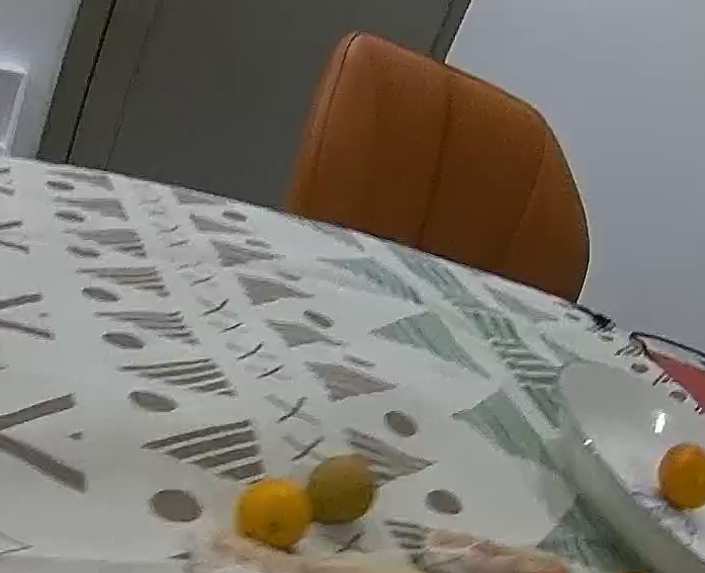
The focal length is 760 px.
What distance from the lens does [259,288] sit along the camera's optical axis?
419 mm

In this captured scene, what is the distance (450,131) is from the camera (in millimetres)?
926

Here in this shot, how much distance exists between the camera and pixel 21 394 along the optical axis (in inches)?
9.62

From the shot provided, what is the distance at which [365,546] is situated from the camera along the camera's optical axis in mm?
264

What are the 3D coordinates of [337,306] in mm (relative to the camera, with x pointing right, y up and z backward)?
(-9, -11, -442)

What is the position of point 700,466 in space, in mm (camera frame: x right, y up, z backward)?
(208, -95, -401)

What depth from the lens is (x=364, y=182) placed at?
2.661 feet

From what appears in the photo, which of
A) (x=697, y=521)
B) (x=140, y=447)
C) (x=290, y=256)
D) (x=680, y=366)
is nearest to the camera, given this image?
(x=140, y=447)

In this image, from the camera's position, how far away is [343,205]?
2.572 ft

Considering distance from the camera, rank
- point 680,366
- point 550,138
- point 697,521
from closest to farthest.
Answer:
point 697,521 < point 680,366 < point 550,138

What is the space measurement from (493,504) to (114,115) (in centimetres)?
150.4

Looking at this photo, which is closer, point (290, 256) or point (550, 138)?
point (290, 256)

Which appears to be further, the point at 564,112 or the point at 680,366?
the point at 564,112

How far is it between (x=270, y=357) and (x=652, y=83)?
4.012 feet

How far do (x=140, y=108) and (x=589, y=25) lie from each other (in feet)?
3.267

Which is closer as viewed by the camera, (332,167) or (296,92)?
(332,167)

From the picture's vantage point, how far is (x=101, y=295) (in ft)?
1.122

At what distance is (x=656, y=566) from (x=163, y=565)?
9.18 inches

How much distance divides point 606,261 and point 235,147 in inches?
35.50

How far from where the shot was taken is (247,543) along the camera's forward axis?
0.721ft

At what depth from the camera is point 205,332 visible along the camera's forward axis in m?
0.348

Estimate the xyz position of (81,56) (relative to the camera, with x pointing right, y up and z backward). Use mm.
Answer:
(-567, 525, -1527)

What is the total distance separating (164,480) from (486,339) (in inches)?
11.86
